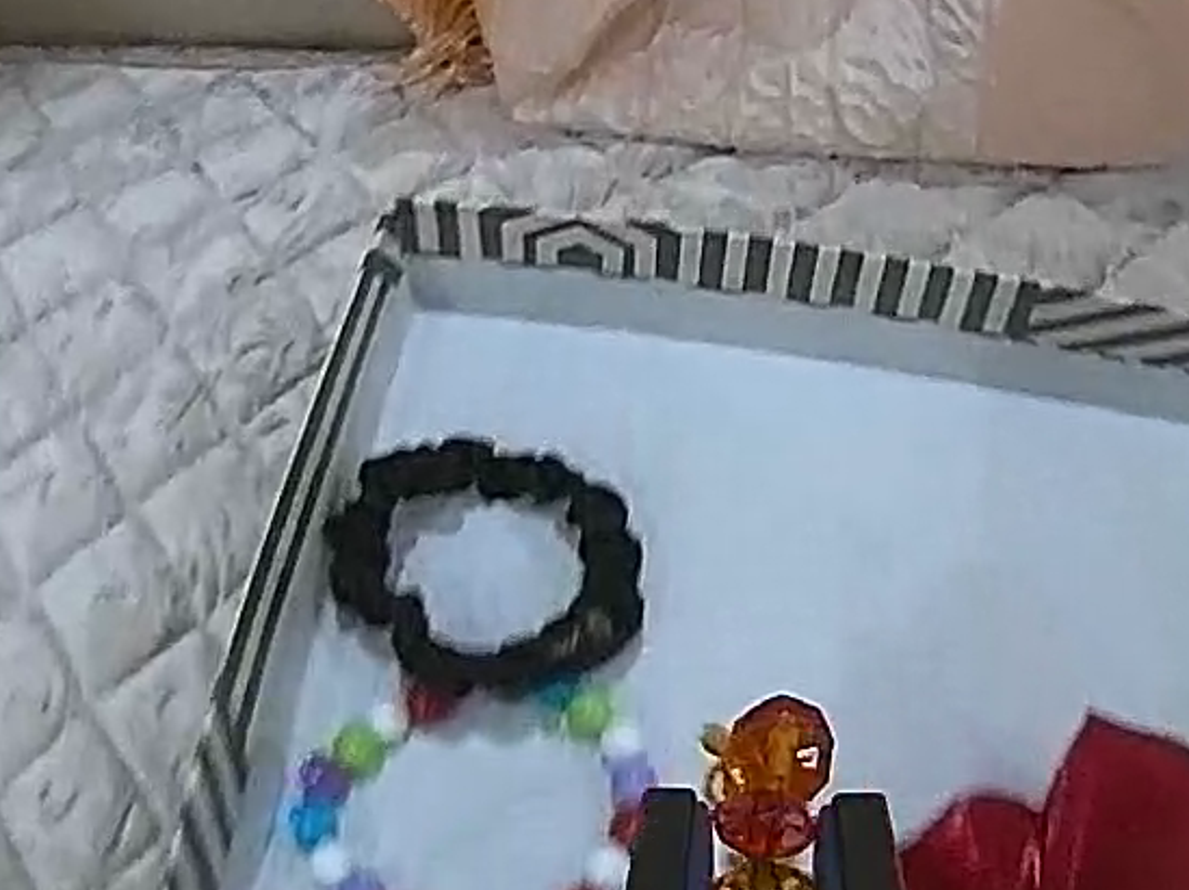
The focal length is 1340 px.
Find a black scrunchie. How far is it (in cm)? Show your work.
Position in the image: (607, 613)
Edge pixels: (328, 572), (642, 561)
Span in the image = sqrt((642 - 328)**2 + (572 - 561)**2) = 314 px
Physical span ~ 6.6 cm
Depth = focal length * physical span / span in the image = 1340 * 6.6 / 314 = 28.2 cm
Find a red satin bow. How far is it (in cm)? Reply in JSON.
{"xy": [1135, 858], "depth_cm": 24.0}
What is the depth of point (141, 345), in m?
0.315
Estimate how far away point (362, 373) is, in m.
0.286
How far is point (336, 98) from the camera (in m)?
0.377
